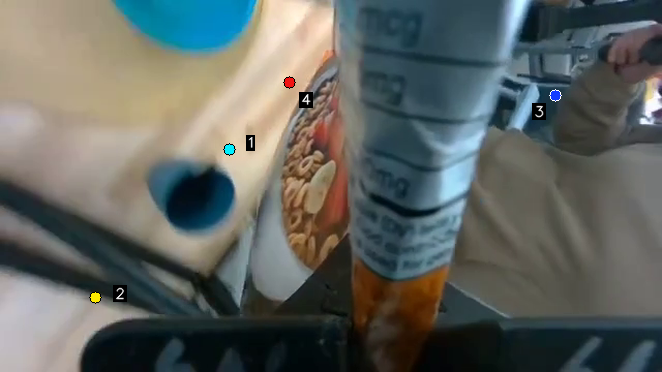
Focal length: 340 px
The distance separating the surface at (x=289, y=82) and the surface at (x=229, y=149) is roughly 0.138 meters.
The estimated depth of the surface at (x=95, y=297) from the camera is 0.387 meters.
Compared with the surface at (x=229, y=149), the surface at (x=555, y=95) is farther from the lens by 1.072 meters.
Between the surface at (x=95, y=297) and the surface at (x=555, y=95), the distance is 1.835 meters.
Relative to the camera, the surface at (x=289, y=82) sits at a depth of 0.507 meters.
